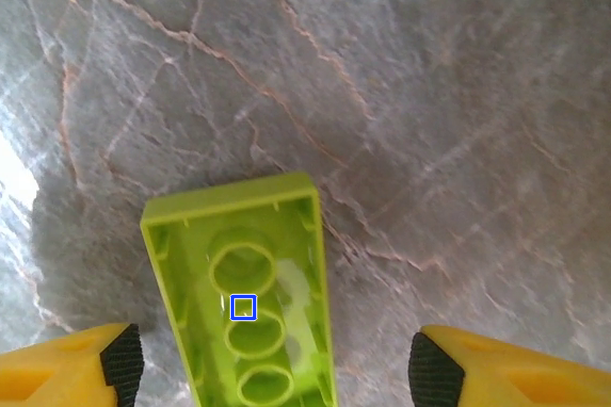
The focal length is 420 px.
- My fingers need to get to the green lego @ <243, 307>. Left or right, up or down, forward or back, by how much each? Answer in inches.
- 0.3 inches left / 0.5 inches up / 0.1 inches back
